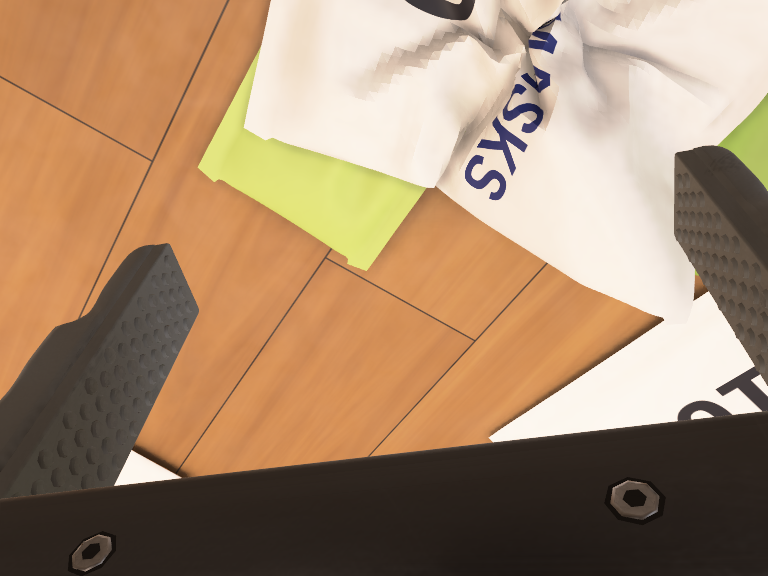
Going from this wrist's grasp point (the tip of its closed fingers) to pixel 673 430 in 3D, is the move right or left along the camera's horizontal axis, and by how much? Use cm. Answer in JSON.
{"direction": "right", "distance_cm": 2.0}

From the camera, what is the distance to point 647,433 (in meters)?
0.063

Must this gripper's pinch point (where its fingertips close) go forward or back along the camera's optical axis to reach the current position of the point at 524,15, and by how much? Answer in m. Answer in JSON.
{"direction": "forward", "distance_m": 0.228}

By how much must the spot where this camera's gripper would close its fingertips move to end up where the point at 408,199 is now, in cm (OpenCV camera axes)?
(1.0, -4.9, 30.7)

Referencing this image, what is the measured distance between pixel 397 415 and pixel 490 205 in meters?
0.243

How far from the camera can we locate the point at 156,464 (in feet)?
2.099

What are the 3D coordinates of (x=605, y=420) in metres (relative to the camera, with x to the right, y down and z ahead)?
(0.187, 0.112, 0.572)

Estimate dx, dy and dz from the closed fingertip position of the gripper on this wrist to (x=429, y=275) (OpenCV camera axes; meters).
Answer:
(0.028, 0.002, 0.364)

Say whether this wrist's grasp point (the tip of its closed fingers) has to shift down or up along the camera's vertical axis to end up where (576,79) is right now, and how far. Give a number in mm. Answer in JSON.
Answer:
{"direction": "up", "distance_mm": 105}

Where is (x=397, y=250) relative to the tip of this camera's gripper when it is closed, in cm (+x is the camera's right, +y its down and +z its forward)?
(0.3, -1.7, 35.4)

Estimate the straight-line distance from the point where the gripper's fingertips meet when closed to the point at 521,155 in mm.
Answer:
260

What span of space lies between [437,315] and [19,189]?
32.5 cm

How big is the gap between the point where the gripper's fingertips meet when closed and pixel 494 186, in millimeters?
279

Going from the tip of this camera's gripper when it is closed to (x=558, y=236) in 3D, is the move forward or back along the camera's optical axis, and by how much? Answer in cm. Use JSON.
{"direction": "forward", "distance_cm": 26.3}

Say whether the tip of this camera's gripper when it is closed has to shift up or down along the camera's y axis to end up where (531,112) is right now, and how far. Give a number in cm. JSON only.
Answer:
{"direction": "up", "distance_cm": 8.7}

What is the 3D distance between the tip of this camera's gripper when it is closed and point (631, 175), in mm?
283

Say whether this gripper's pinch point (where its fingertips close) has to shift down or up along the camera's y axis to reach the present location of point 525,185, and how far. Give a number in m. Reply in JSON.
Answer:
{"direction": "up", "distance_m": 0.050}

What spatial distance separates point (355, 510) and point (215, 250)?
472 mm

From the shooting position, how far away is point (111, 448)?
0.396ft

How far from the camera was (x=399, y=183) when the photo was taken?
453mm
